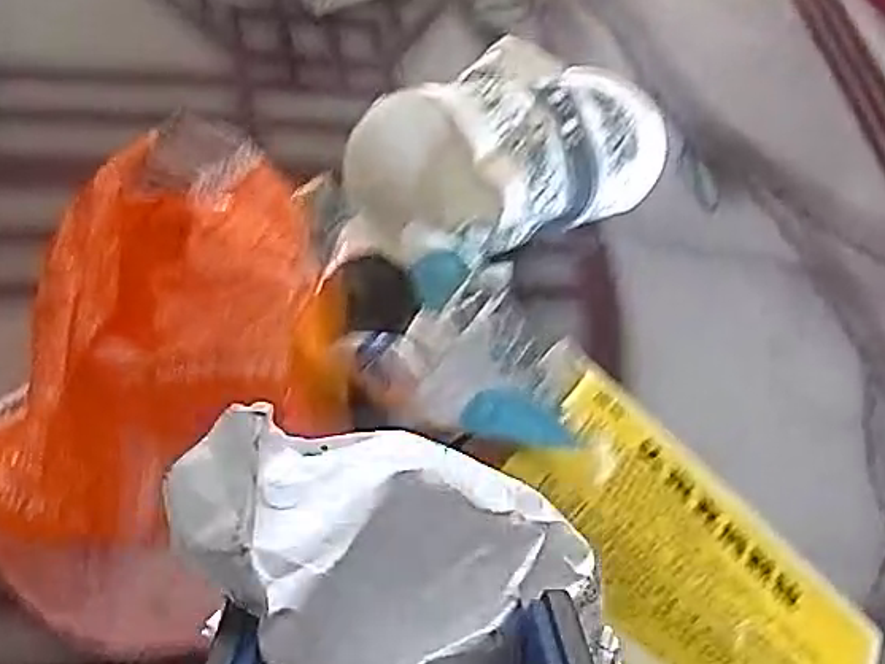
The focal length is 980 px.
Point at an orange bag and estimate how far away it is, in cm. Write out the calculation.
Location: (173, 293)
Edges: (17, 592), (286, 182)
Apparent size = √((286 − 17)² + (592 − 182)²) = 490 px
Real size ≈ 10.3 cm
Depth = focal length × real size ÷ apparent size = 980 × 10.3 ÷ 490 = 20.6 cm
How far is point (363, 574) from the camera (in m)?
0.11
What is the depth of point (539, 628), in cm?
11.0
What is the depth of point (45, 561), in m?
0.19
